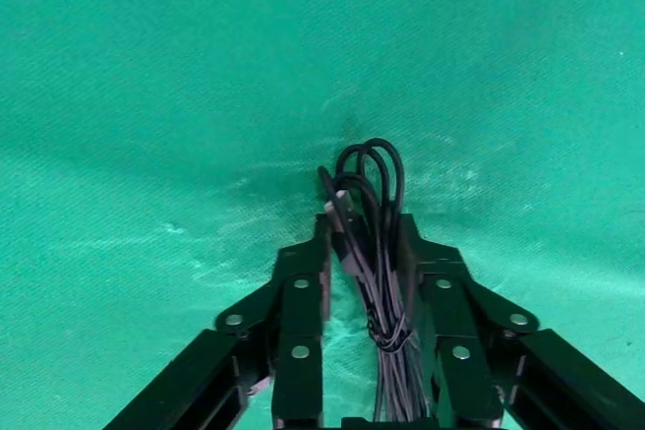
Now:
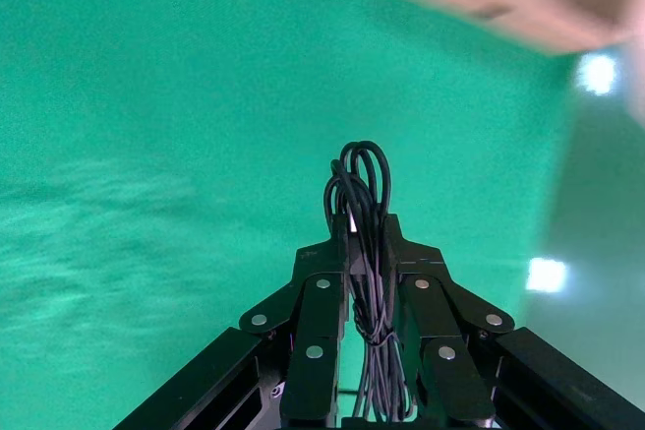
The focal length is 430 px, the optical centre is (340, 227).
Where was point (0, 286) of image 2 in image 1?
[217, 279]
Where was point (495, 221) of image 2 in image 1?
out of view
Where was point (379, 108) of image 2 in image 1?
out of view
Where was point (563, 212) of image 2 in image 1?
out of view
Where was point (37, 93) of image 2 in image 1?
out of view
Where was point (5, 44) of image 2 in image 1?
out of view
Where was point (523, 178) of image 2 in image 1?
out of view
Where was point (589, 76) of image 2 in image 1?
out of view
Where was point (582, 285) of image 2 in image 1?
out of view
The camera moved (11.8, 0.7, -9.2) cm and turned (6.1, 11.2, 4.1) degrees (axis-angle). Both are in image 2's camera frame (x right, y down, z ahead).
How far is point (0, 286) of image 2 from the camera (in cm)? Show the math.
In image 1: (217, 279)
Lens distortion: small
Corrected for the turn = (217, 279) rotated by (-6.1, -11.2, -4.1) degrees = (122, 345)
Parallax in x = 122 - 0 = 122 px
Pixels from centre = 122 - 340 = -218 px
Depth = (focal length * move right - pixels from centre * move ahead) / parallax = (430 * 11.8 - (-218) * (-9.2)) / 122 = (5074 - 2005.6) / 122 = 3068.4 / 122 = 25.2 cm
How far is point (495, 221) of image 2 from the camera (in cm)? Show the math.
In image 1: out of view, so can't triangulate
Depth ≈ 35.1 cm
